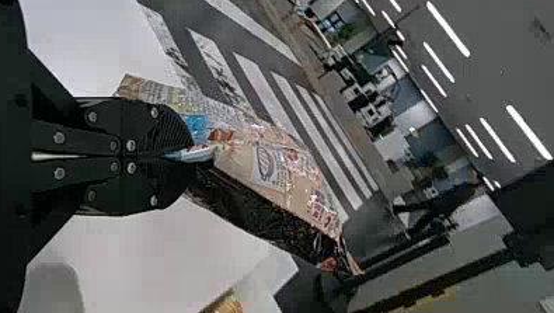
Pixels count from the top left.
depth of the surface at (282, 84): 15 ft
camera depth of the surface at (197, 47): 9 ft
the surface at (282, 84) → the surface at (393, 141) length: 16 ft
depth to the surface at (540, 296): 5 ft
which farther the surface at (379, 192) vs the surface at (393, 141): the surface at (393, 141)
